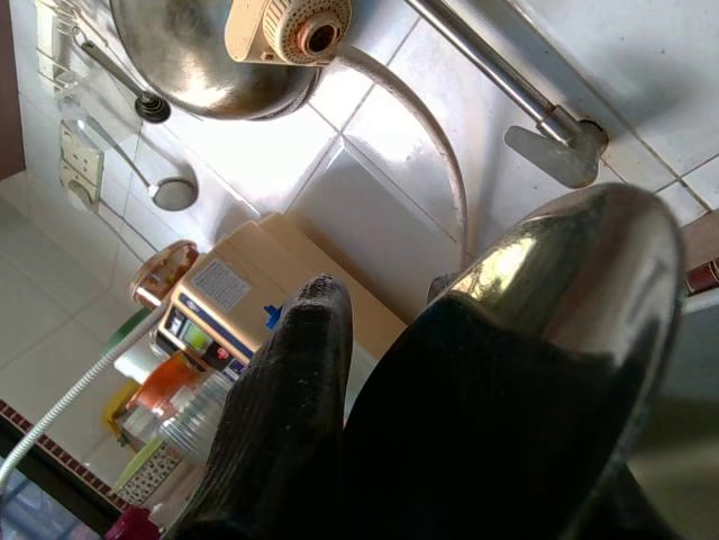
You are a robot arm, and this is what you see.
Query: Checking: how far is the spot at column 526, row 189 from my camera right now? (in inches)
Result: 15.6 inches
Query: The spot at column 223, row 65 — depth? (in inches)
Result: 14.3 inches
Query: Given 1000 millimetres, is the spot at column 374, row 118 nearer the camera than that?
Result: Yes
